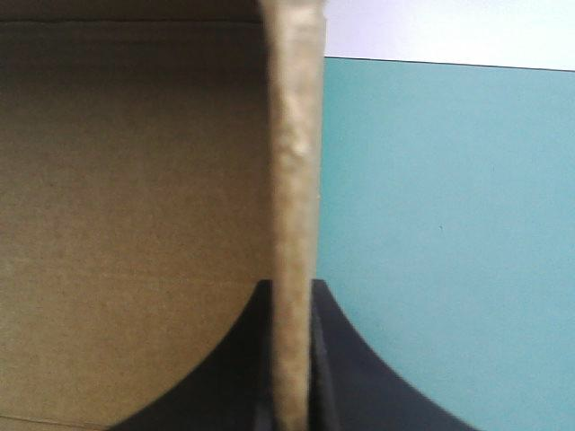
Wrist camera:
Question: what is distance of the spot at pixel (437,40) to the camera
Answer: About 0.540 meters from the camera.

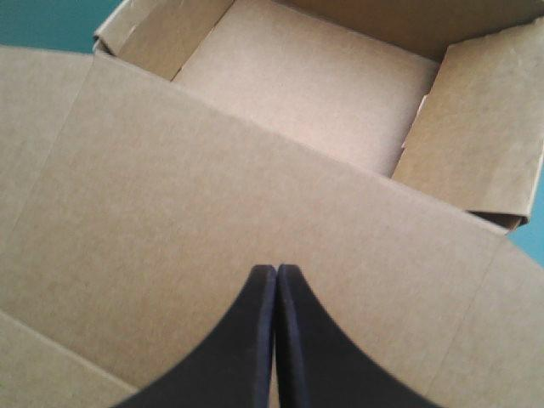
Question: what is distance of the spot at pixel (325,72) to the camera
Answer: About 0.397 meters from the camera.

